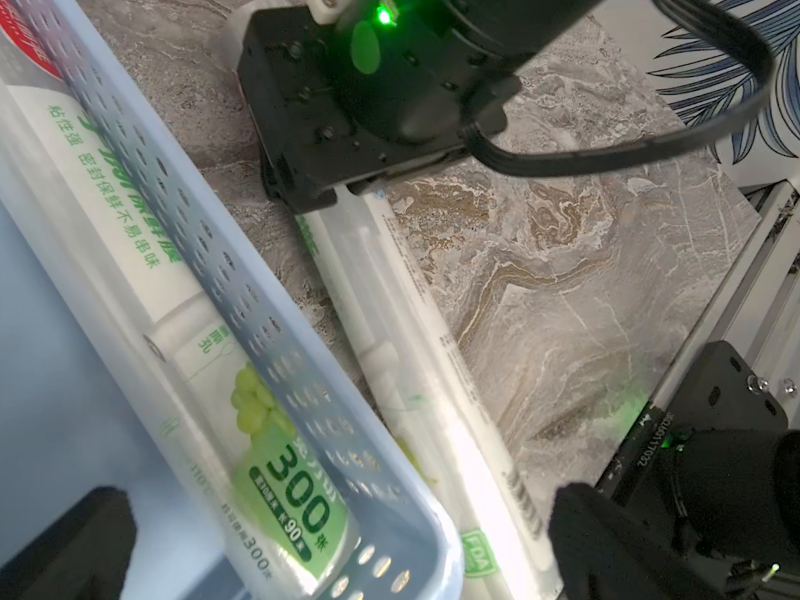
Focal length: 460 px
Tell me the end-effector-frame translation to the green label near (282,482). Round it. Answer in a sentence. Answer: You'd move 1in left, 3in down and 2in forward.
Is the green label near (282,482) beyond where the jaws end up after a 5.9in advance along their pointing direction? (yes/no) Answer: No.
